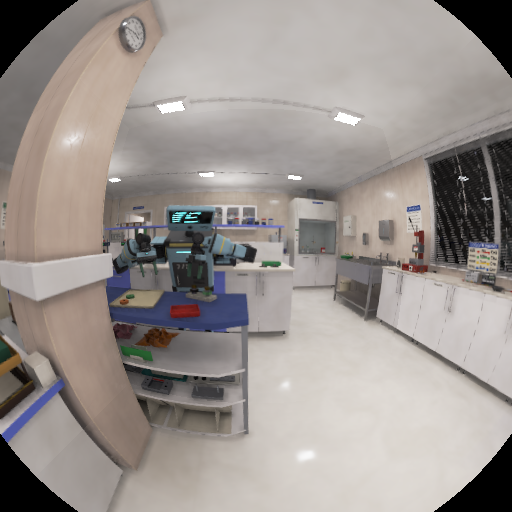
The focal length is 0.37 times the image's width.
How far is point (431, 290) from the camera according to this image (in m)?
1.44

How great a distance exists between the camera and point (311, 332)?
2.35 m

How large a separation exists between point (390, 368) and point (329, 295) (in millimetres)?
2791

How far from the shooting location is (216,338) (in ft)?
3.46

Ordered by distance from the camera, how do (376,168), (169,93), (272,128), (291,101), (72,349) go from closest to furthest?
(72,349) → (169,93) → (291,101) → (272,128) → (376,168)

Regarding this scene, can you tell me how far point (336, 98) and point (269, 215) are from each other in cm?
391.1

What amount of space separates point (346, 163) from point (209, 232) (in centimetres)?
288.4

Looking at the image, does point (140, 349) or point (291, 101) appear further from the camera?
point (291, 101)

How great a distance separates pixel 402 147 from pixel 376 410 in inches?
123.94

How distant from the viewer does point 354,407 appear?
96.4cm

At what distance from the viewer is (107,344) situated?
589 mm

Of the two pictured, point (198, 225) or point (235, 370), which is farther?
point (198, 225)

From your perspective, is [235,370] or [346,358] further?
[346,358]

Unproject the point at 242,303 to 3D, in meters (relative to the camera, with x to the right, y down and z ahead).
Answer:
(-0.070, 0.245, 0.945)

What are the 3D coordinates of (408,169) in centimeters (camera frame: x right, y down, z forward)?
(239.8, -136.0, 203.9)

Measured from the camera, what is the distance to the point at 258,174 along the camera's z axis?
383.7cm

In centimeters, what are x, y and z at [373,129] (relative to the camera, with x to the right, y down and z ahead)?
(146.0, -157.2, 163.5)

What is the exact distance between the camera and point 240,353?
2.969ft

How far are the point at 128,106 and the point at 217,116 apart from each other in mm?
1045

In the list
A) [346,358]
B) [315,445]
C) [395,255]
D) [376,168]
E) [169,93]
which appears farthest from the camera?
[376,168]

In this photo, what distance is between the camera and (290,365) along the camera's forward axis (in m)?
1.64

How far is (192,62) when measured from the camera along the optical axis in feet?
2.81

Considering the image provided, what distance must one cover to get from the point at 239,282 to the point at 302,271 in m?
2.79
